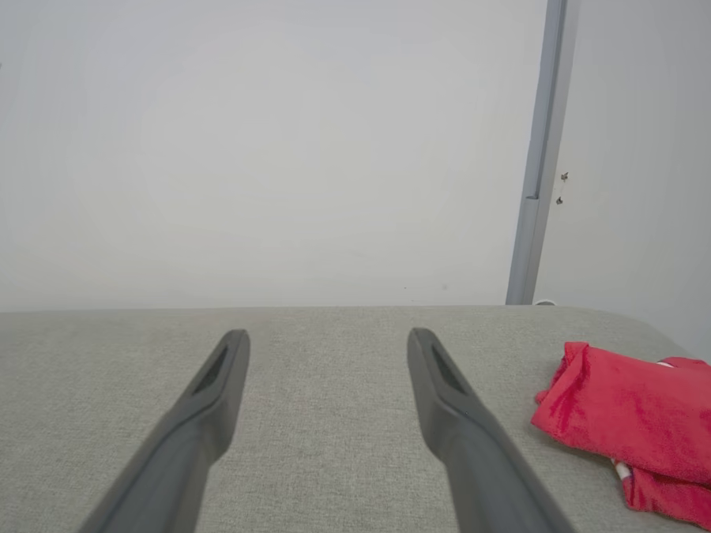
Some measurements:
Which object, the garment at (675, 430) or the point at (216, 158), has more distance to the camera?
The point at (216, 158).
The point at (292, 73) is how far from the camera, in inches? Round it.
21 inches.
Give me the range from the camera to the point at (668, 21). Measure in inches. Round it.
21 inches.
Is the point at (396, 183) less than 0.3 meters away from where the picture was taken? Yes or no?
No.
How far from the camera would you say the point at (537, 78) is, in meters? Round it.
0.55 meters.
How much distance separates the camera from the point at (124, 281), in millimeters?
652 millimeters.
